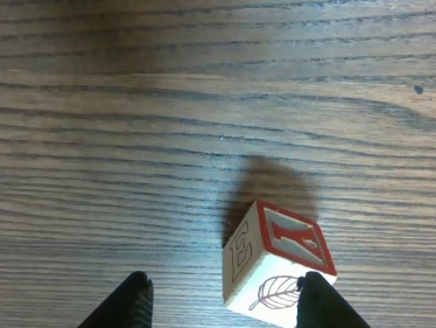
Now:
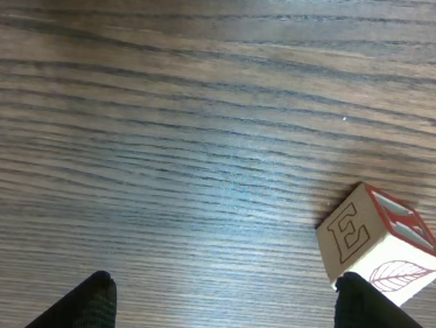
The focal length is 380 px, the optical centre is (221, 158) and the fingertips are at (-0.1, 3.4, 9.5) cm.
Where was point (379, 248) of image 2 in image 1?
[259, 264]
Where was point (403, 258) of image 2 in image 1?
[286, 273]
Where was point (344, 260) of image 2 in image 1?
[234, 279]
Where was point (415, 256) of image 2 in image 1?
[297, 270]
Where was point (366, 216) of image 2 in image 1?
[252, 233]
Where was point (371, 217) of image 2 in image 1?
[255, 234]
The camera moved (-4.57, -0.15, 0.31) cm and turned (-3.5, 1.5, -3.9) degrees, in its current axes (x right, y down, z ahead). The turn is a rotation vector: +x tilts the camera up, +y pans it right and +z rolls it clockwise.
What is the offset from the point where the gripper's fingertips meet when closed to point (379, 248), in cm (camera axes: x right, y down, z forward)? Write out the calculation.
Match in image 1: (259, 264)
Lens distortion: small
Without the rotation = (259, 264) rotated by (3.5, -1.5, 3.9) degrees = (242, 241)
Disparity in x = 242 - 379 = -137 px
Pixels from centre = 242 - 221 = 21 px
Depth = (focal length × move right - pixels from centre × move ahead) / disparity = (380 × (-4.57) - 21 × 0.31) / (-137) = (-1736.6 - 6.51) / (-137) = -1743.11 / (-137) = 12.7 cm
Right of the camera = (x - centre x) × depth / focal length = (379 - 221) × 12.7 / 380 = 5.3 cm
Down from the camera = (y - centre y) × depth / focal length = (248 - 158) × 12.7 / 380 = 3.0 cm
From the fingertips = (right, down, depth) - fingertips = (5.3, 3.0, 12.7) - (-0.1, 3.4, 9.5) = (5.4, -0.4, 3.2) cm
Would the fingertips close on that exact spot? no
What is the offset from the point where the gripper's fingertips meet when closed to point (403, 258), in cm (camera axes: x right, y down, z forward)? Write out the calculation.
Match in image 1: (286, 273)
Lens distortion: small
Without the rotation = (286, 273) rotated by (3.5, -1.5, 3.9) degrees = (268, 251)
Disparity in x = 268 - 403 = -135 px
Pixels from centre = 268 - 221 = 47 px
Depth = (focal length × move right - pixels from centre × move ahead) / disparity = (380 × (-4.57) - 47 × 0.31) / (-135) = (-1736.6 - 14.57) / (-135) = -1751.17 / (-135) = 13.0 cm
Right of the camera = (x - centre x) × depth / focal length = (403 - 221) × 13.0 / 380 = 6.2 cm
Down from the camera = (y - centre y) × depth / focal length = (258 - 158) × 13.0 / 380 = 3.4 cm
From the fingertips = (right, down, depth) - fingertips = (6.2, 3.4, 13.0) - (-0.1, 3.4, 9.5) = (6.3, 0.0, 3.5) cm
Would the fingertips close on that exact spot? no
